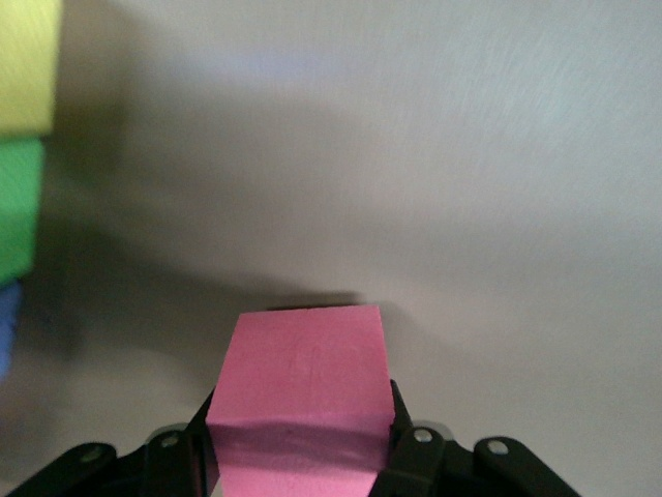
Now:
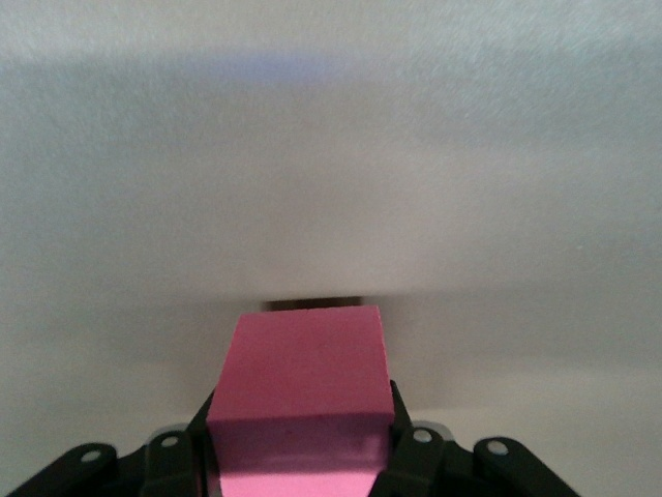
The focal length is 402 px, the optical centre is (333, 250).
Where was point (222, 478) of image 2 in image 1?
moved
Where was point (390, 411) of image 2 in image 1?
on the gripper
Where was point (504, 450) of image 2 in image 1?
on the gripper
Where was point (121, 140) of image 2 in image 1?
out of view
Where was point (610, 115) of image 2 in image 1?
out of view
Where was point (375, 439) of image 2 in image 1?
moved
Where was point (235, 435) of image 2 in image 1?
moved
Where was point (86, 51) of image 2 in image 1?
out of view
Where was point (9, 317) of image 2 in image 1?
out of view
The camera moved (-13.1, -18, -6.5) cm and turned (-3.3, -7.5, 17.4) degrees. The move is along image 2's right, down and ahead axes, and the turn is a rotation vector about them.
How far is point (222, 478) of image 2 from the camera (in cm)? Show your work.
Same point in image 1: it moved, so can't triangulate
Depth by eye ≈ 12.6 cm
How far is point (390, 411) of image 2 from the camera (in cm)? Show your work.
Same point in image 1: it moves with the camera, so can't triangulate
Depth by eye ≈ 11.9 cm
